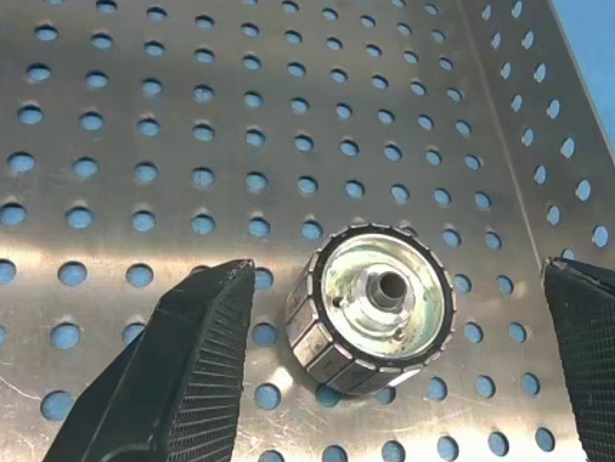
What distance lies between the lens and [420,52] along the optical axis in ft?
0.83

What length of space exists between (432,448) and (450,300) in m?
0.05

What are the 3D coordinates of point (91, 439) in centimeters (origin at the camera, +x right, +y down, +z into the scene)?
(-2.3, 2.2, 6.2)

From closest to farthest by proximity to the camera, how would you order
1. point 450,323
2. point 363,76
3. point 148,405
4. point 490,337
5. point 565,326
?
point 148,405
point 565,326
point 450,323
point 490,337
point 363,76

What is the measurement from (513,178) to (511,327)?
0.222 ft

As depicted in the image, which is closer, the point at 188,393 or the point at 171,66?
the point at 188,393

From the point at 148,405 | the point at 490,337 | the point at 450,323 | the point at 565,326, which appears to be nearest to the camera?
the point at 148,405

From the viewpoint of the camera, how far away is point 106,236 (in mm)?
174

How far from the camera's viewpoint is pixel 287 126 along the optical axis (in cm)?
21.4

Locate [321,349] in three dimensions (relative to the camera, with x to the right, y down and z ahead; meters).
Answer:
(0.004, 0.033, 0.157)

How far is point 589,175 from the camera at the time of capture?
0.683 feet

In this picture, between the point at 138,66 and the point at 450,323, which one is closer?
the point at 450,323

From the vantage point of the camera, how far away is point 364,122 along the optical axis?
0.23m

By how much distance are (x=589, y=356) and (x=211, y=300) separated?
5.8cm

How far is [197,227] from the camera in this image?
0.607 feet

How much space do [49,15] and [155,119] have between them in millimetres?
58

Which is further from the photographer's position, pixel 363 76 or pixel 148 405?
pixel 363 76

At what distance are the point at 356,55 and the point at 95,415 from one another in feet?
0.68

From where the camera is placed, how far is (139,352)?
0.07 m

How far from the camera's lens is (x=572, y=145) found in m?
0.22

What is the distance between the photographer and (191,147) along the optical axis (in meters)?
0.20

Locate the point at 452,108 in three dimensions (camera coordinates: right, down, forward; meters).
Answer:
(0.063, -0.053, 0.242)
